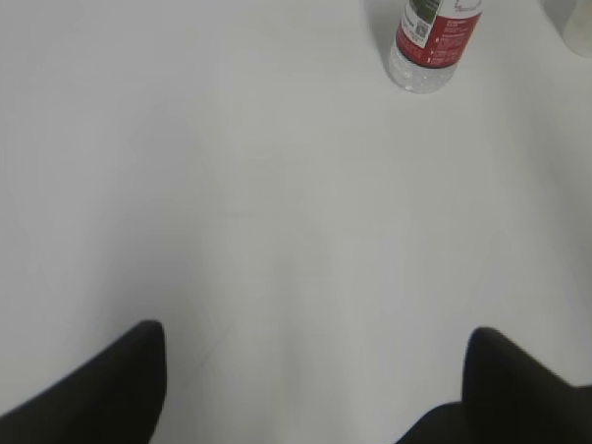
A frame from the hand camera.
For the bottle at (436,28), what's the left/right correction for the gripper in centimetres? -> right by 8.8cm
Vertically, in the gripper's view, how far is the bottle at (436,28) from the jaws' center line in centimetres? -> up by 7.8cm
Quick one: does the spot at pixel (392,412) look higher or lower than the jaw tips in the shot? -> lower
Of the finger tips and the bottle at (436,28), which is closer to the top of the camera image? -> the bottle at (436,28)
